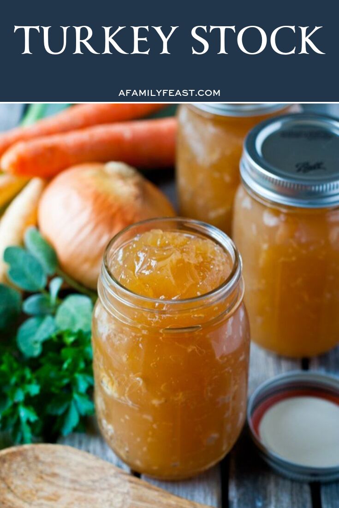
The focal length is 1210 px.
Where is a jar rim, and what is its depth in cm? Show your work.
Location: (187, 228)
Endpoints: (102, 263), (240, 257)
Apparent span = sqrt((240 - 102)**2 + (263 - 257)**2) = 138 px
Real span ~ 7.4 cm
Distance from the camera = focal length * real span / apparent span = 1210 * 7.4 / 138 = 64.9 cm
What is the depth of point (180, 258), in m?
0.643
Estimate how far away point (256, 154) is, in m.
0.713
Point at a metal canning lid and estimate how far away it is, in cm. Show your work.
Location: (239, 108)
Endpoints: (194, 107), (287, 105)
Apparent span = sqrt((287 - 194)**2 + (107 - 105)**2) = 93 px
Real span ~ 5.9 cm
Distance from the camera = focal length * real span / apparent span = 1210 * 5.9 / 93 = 76.8 cm
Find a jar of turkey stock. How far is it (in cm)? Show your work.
Location: (214, 155)
Endpoints: (192, 217), (234, 103)
Apparent span = sqrt((234 - 192)**2 + (217 - 103)**2) = 121 px
Real span ~ 8.0 cm
Distance from the camera = focal length * real span / apparent span = 1210 * 8.0 / 121 = 80.0 cm
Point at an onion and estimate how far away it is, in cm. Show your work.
Location: (95, 213)
Endpoints: (52, 245), (141, 176)
Apparent span = sqrt((141 - 52)**2 + (245 - 176)**2) = 113 px
Real span ~ 7.5 cm
Distance from the camera = focal length * real span / apparent span = 1210 * 7.5 / 113 = 80.3 cm
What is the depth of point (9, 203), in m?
0.868
